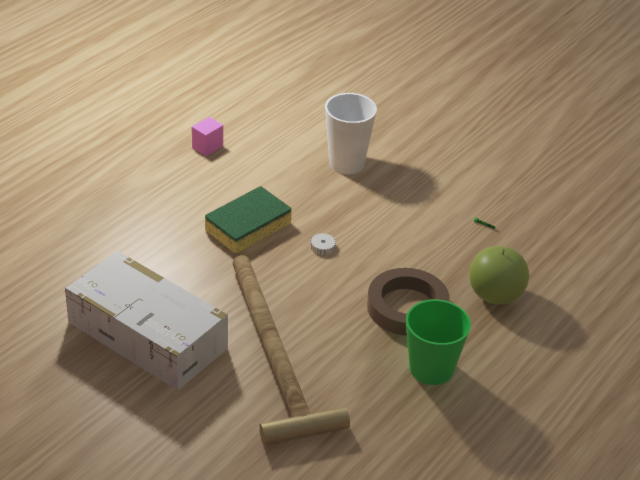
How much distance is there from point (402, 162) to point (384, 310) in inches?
14.54

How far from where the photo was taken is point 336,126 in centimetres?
205.6

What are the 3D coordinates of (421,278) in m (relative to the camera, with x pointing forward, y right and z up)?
(1.907, 0.141, -0.054)

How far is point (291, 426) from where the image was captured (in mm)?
1686

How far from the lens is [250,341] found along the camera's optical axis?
6.004ft

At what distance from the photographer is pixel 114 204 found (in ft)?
6.680

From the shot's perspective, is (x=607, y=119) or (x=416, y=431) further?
(x=607, y=119)

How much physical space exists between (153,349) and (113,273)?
14.3cm

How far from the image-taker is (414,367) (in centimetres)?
177.7

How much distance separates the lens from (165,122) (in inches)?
86.62

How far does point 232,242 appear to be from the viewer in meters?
1.954

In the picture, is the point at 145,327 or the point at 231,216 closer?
the point at 145,327

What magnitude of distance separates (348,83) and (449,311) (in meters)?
0.648

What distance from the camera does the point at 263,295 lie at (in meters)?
1.872

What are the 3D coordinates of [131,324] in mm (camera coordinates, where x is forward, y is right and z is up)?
(1754, -242, -108)

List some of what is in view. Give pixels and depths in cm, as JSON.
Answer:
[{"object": "hammer", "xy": [283, 371], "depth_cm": 175.6}]

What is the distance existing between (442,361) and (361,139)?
0.457 m

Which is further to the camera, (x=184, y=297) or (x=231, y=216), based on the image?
(x=231, y=216)
